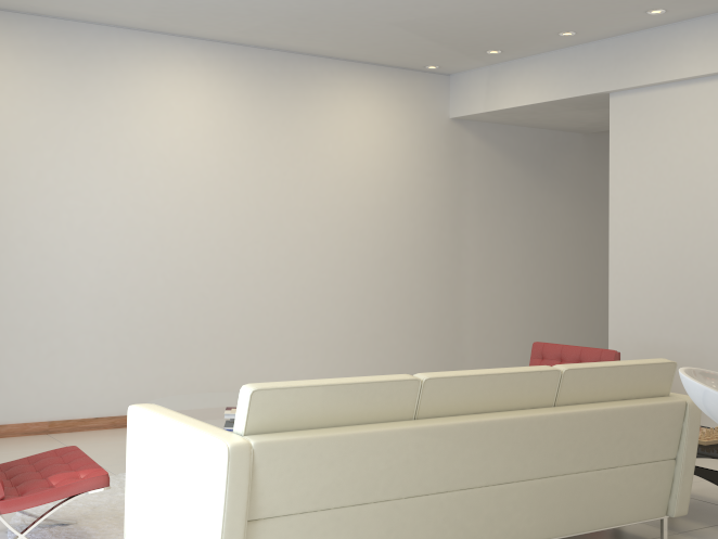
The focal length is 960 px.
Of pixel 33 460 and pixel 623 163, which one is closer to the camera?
pixel 33 460

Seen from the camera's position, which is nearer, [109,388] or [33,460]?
[33,460]

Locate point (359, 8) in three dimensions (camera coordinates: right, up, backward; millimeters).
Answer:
(5, 1899, -6880)

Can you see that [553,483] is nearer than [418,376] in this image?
No

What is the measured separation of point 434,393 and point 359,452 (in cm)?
45

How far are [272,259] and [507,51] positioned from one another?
8.95ft

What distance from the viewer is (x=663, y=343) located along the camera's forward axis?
7.47 m

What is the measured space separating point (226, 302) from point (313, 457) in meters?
4.64

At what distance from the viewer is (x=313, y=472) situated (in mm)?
3590

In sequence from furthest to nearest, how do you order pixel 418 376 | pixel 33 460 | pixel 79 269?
pixel 79 269 → pixel 33 460 → pixel 418 376

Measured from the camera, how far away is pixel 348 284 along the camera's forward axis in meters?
8.80

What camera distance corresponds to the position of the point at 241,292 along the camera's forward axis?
8178 mm

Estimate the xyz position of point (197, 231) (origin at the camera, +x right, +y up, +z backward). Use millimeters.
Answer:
(-1341, 316, -7936)

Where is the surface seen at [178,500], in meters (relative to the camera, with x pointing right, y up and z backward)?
(-0.69, -0.88, -3.70)

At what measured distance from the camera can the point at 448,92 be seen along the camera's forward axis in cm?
941

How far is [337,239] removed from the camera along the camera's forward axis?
28.6 feet

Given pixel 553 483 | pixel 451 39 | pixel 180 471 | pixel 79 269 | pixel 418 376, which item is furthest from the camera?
pixel 451 39

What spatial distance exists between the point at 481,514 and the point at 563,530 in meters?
0.54

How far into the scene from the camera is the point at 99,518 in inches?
197

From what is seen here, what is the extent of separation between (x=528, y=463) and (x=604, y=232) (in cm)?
687

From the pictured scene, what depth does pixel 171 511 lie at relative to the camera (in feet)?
12.3

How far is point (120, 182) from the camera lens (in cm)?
754

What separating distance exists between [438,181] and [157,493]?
235 inches
